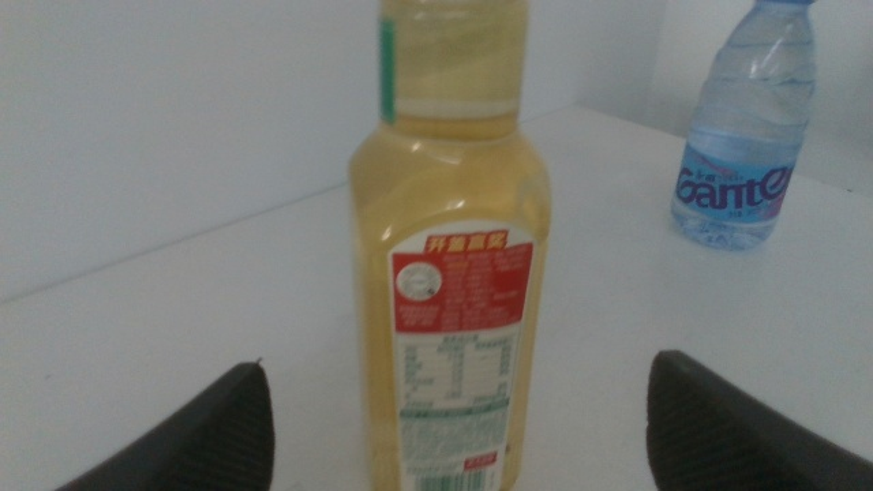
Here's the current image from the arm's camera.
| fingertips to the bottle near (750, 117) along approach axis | 0.25 m |
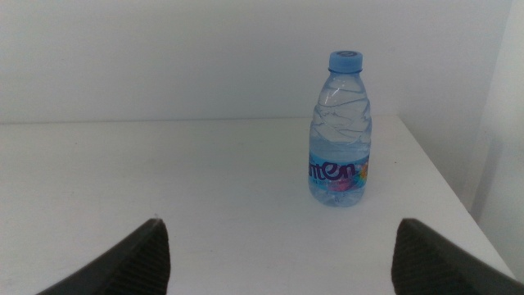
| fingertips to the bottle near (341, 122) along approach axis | 0.25 m |
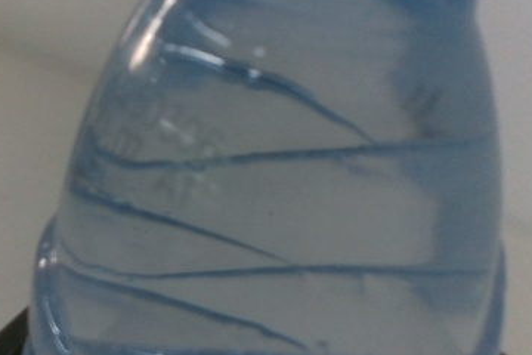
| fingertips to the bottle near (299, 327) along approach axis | 0.09 m |
